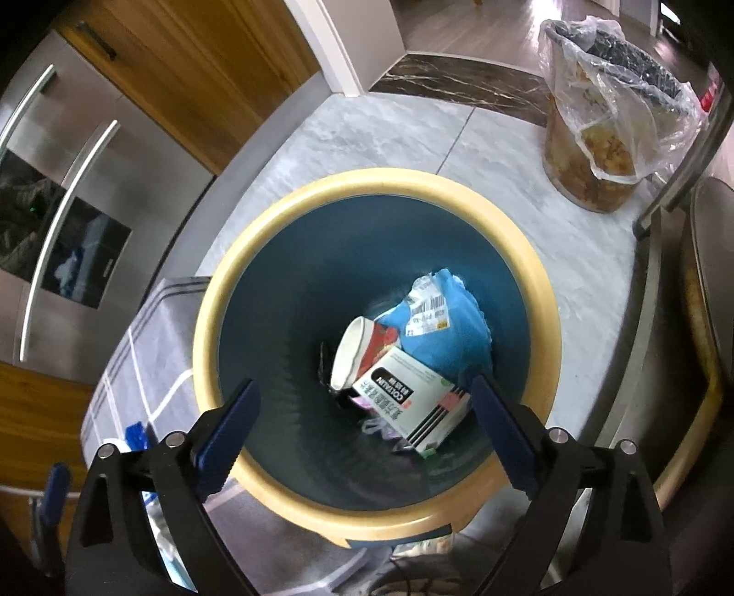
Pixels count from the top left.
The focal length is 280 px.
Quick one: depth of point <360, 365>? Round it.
Estimated at 31 cm.

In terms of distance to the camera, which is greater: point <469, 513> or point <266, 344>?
Point <266, 344> is further away.

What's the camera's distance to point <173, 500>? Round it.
About 4 cm.

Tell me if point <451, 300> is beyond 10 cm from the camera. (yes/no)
Yes

